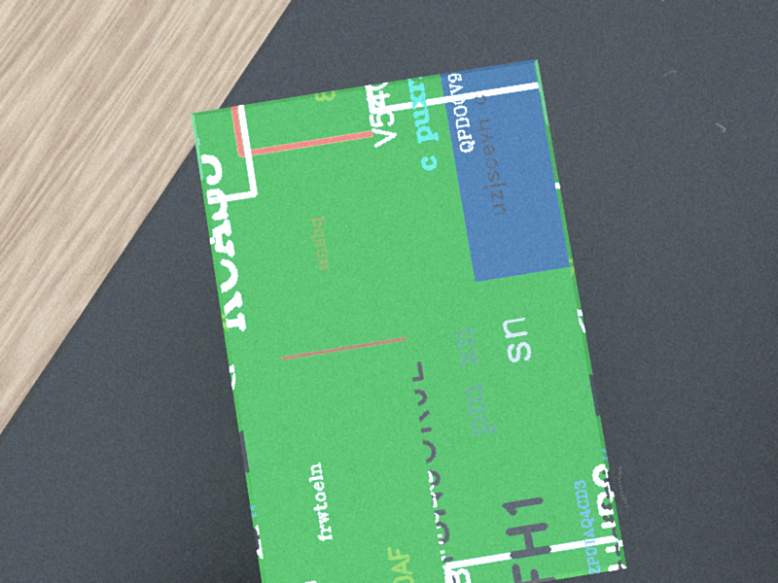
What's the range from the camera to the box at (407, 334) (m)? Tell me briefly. Close to 0.309 meters.
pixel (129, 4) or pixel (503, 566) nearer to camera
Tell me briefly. The closer one is pixel (503, 566).
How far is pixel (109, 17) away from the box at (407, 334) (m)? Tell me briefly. They're about 1.066 meters apart.
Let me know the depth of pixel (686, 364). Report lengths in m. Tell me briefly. About 0.469 meters from the camera.
